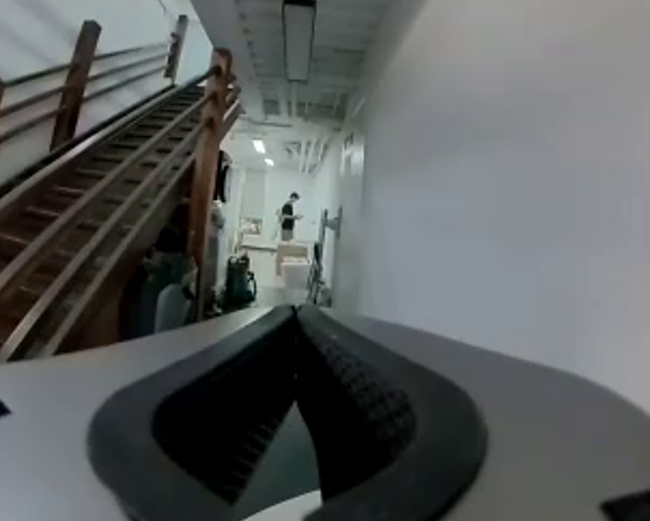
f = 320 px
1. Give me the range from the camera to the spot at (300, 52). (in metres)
approximately 2.07 m
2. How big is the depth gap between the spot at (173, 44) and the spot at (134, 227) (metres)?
approximately 2.48 m
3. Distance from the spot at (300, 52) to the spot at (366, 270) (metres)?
approximately 1.70 m
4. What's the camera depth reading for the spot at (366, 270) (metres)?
approximately 2.38 m
